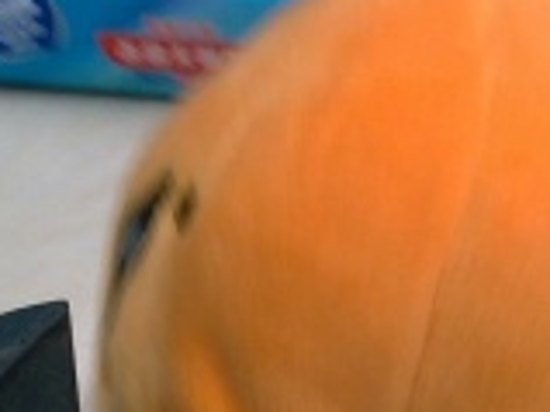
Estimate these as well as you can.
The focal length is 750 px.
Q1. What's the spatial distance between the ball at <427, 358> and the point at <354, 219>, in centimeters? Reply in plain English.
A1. The ball at <427, 358> and the point at <354, 219> sit about 1.5 cm from each other.

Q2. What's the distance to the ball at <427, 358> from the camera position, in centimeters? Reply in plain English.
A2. The range from the camera to the ball at <427, 358> is 6.7 cm.

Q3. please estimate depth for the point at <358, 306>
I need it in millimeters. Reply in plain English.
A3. The estimated depth of the point at <358, 306> from the camera is 69 mm.

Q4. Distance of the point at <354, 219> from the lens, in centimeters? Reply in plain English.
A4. The point at <354, 219> is at a depth of 7.2 cm.

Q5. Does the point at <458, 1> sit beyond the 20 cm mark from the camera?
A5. no

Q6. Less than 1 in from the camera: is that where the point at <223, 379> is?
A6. no

